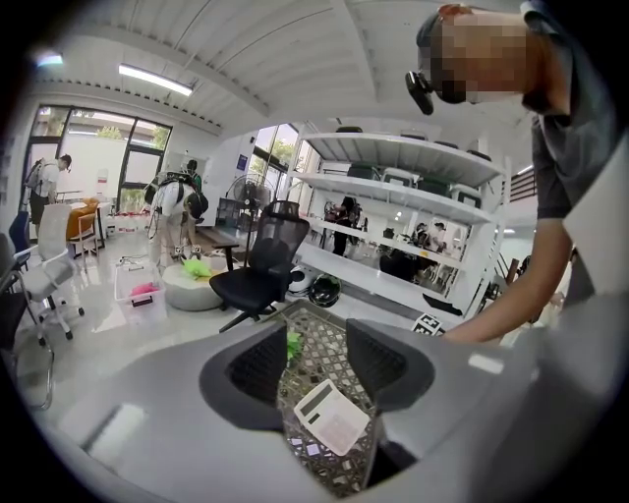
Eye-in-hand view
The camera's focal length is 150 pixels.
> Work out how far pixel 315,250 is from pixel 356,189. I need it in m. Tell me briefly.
Around 0.87 m.
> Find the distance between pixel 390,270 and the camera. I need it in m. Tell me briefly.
About 2.09 m.
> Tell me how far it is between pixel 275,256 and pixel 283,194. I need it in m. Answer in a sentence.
I'd say 0.67 m.
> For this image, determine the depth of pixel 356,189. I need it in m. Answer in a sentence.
The depth is 1.35 m.
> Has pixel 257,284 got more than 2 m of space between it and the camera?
no
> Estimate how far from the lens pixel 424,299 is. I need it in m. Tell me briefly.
Close to 1.12 m.
